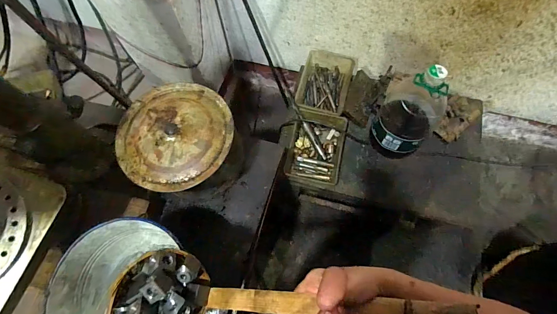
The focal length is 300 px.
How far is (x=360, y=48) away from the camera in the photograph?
3.954ft

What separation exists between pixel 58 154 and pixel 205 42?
0.702 metres

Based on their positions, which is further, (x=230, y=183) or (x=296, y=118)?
(x=296, y=118)

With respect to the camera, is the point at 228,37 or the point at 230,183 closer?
the point at 230,183

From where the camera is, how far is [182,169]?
0.619 meters

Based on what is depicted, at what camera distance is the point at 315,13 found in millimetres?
1101

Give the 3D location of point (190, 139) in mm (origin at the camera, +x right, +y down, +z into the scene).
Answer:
(-192, -37, 640)

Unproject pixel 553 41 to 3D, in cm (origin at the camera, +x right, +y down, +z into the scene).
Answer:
(89.1, -37.5, 95.7)

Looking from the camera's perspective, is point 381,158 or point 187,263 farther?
point 381,158

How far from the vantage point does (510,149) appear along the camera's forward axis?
154.4cm

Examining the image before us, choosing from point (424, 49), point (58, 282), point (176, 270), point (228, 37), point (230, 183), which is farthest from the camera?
point (228, 37)

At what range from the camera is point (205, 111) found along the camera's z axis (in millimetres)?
665

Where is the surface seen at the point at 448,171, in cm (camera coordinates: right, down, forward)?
(60.1, 5.2, 104.6)

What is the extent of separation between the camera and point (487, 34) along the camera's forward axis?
3.239 ft

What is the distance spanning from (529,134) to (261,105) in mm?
1340

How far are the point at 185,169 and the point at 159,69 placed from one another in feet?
2.634

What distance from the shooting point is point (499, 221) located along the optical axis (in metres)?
1.388

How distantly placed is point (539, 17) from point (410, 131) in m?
0.506

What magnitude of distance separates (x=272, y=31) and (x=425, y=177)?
32.66 inches

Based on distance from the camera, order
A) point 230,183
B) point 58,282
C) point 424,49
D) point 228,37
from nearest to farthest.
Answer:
point 58,282
point 230,183
point 424,49
point 228,37

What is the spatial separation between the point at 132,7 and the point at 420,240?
1.444 m

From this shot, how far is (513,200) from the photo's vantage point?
1.486 metres

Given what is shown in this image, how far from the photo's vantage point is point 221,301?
44.0 cm
